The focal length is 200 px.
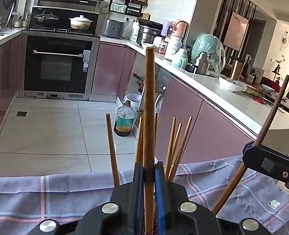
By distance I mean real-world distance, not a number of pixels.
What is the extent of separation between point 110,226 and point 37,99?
2.45 m

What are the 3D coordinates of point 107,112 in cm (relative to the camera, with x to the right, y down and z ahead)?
(-42.4, -6.1, 231.0)

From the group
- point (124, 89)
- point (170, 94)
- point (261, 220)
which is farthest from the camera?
point (124, 89)

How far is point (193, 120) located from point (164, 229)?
1.13 m

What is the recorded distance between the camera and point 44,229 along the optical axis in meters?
0.06

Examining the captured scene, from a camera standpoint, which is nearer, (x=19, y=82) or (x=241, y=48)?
(x=19, y=82)

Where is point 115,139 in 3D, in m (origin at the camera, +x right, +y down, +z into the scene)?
(-0.272, 0.207, 1.864)

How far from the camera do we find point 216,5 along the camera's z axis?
1.68 metres

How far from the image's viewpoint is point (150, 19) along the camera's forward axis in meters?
2.46

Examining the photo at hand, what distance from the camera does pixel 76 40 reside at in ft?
6.67

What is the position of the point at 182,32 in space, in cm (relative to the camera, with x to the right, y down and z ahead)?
(34.7, -77.6, 171.7)

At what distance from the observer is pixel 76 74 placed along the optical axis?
223.1 centimetres

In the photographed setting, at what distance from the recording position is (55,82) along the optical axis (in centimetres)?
218.6

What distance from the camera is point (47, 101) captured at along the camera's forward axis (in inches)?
85.74

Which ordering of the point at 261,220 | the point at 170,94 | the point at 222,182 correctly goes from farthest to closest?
the point at 170,94 > the point at 222,182 > the point at 261,220

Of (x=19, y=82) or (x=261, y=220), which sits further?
(x=19, y=82)

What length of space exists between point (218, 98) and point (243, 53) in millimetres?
3566

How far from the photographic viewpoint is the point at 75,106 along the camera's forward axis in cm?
223.3

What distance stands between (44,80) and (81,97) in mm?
520

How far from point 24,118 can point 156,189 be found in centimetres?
202.9

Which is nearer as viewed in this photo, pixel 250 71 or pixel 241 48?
pixel 250 71

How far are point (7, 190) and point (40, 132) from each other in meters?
1.50

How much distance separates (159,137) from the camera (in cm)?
158.3
